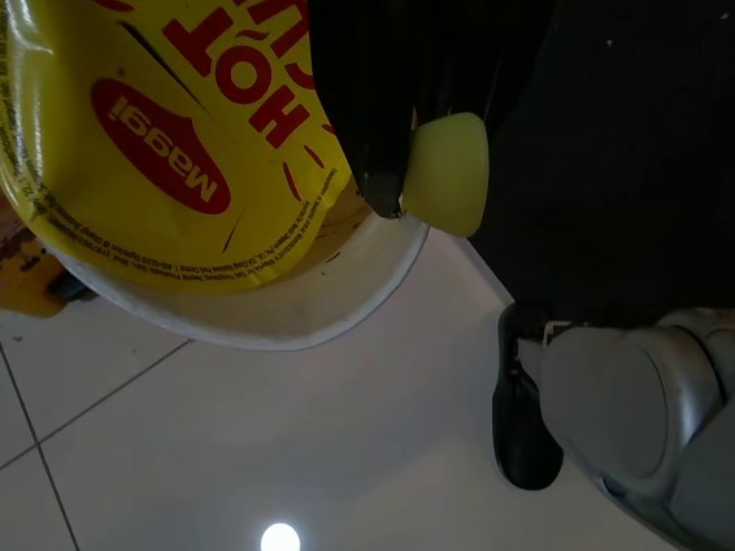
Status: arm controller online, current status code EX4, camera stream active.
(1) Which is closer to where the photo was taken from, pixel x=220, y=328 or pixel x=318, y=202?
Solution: pixel x=220, y=328
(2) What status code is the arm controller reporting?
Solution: The arm controller is reporting status code EX4.
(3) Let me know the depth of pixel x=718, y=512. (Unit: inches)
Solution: 8 in
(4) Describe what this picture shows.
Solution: A Maggi cup with a yellow lid is seen close up beside dark gripper parts, above a pale tiled surface with a grey and black mechanical part at the right.
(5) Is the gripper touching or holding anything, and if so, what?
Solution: The dark finger with the pale yellow pad appears to be at the rim of the noodle cup.
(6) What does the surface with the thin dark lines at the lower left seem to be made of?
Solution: It seems to be made of smooth, glossy tiles.
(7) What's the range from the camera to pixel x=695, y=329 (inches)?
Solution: 10 in
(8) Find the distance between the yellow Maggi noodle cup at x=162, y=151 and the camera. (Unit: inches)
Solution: 5 in
